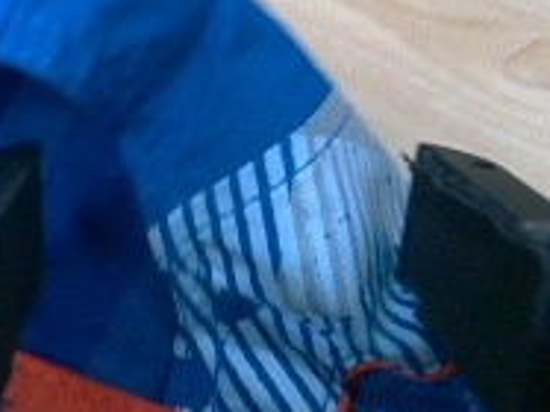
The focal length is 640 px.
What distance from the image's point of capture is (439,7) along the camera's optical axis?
156 mm

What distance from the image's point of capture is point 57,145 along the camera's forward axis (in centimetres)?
10.4

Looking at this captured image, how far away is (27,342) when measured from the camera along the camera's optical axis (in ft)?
0.30

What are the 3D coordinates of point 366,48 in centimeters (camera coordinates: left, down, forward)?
(-2.0, -3.6, 14.8)

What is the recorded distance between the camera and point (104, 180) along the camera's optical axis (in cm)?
10.3

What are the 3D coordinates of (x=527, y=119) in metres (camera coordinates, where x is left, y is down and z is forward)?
(-0.054, -0.019, 0.149)

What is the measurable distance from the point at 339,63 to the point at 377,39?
1.2 centimetres

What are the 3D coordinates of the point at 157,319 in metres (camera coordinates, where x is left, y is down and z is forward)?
(0.018, 0.017, 0.095)

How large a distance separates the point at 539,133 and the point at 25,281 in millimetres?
114

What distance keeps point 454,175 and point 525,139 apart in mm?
64

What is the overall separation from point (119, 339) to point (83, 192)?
2.5cm

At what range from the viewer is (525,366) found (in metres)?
0.08

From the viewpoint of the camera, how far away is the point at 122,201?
101 mm

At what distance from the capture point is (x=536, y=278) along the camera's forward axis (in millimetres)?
73

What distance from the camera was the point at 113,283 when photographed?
9.7 cm

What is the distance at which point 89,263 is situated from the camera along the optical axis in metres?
0.10

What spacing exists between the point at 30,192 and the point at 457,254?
0.06 metres

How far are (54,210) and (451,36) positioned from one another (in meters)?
0.10
